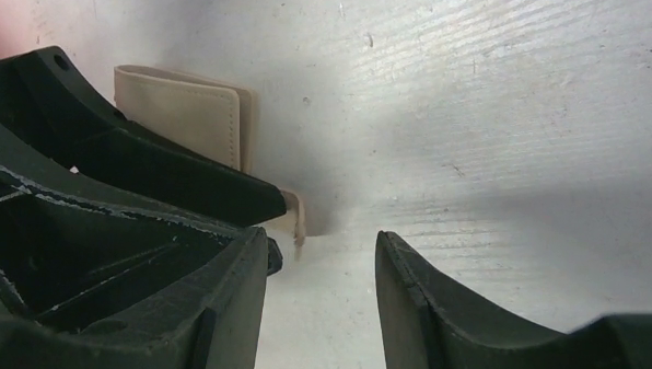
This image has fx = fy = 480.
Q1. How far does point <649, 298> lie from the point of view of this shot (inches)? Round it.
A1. It's roughly 6 in from the lens.

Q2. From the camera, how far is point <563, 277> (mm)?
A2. Roughly 160 mm from the viewpoint.

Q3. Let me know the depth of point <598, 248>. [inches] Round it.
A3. Depth: 6 in.

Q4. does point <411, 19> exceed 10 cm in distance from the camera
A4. yes

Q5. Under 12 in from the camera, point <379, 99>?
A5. yes

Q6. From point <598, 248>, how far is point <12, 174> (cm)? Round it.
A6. Just about 18 cm.

